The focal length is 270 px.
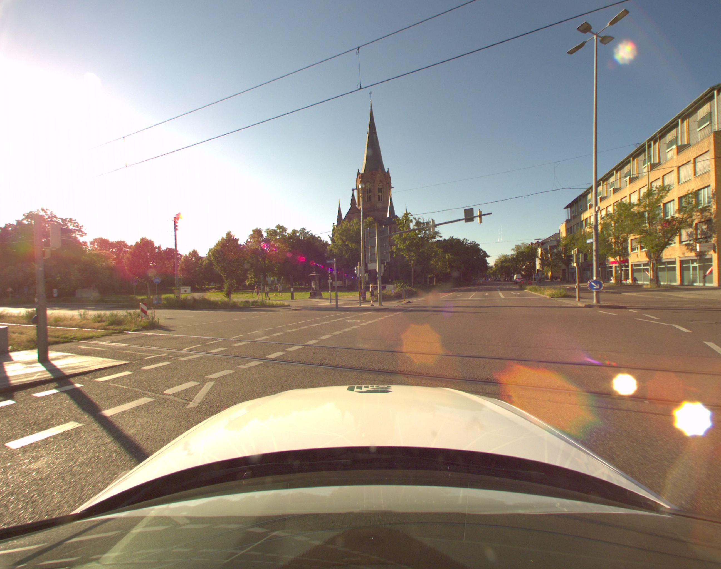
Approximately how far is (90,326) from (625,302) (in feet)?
93.9

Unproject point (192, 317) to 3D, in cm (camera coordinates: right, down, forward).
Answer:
(-997, 198, 1552)

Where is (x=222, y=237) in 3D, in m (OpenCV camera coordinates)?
(-14.31, -4.51, 26.98)

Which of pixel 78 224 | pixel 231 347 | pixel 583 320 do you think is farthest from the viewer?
pixel 78 224

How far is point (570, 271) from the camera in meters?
68.1

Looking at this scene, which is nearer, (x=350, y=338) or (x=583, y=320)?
(x=350, y=338)

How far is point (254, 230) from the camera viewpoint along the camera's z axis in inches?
2697

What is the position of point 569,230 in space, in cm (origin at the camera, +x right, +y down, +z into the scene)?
(5448, -1395, 7218)

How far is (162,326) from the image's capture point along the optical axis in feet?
37.6

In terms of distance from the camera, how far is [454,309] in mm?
15722

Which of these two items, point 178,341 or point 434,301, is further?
point 434,301

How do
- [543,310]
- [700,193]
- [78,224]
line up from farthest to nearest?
[78,224] > [700,193] > [543,310]

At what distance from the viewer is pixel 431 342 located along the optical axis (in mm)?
6880

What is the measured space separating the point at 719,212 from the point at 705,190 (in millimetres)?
3268

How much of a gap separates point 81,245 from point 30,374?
274 feet

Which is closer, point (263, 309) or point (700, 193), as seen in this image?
point (263, 309)

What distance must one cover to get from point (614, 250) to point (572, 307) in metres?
33.9

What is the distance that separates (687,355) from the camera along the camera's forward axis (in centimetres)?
516

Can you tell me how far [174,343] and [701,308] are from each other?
21324 millimetres

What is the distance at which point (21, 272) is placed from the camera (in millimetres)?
51620

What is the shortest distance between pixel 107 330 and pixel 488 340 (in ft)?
45.1

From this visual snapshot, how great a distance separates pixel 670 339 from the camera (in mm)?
6461

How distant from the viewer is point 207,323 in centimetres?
1218
